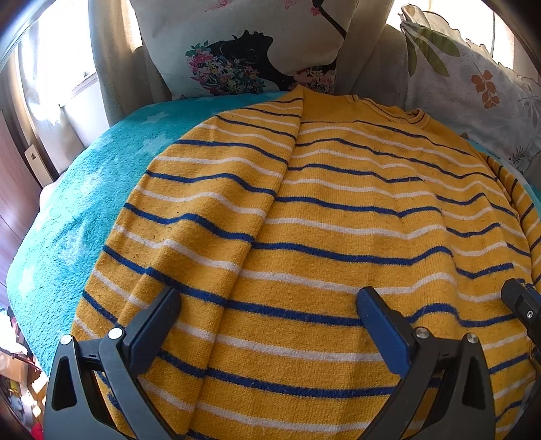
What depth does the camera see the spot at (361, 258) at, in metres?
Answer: about 0.118 m
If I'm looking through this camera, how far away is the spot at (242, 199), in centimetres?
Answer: about 14.1 cm
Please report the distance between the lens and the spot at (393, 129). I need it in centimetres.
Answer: about 19.3 cm
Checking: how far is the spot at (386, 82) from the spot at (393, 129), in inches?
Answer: about 8.3 in
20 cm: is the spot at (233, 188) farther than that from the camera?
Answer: no
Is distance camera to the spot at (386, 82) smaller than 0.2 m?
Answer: no
